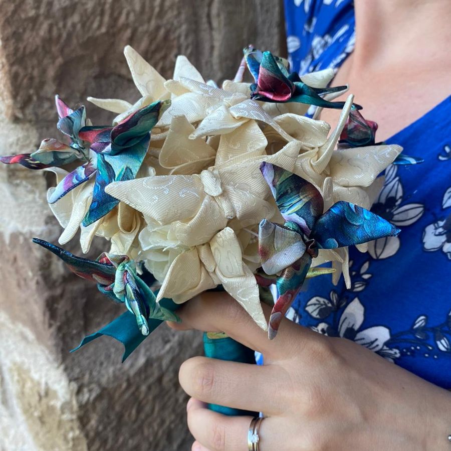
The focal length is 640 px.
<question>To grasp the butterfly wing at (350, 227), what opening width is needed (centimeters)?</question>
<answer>2.3 centimeters wide.</answer>
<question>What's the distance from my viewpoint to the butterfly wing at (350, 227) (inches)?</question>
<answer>Maybe 13.7 inches.</answer>
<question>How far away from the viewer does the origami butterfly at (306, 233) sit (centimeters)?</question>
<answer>Depth: 35.1 centimeters.</answer>
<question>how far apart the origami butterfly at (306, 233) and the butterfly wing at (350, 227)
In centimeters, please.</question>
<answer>Somewhere around 2.3 centimeters.</answer>
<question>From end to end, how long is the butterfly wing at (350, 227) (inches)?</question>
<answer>It's 1.8 inches long.</answer>
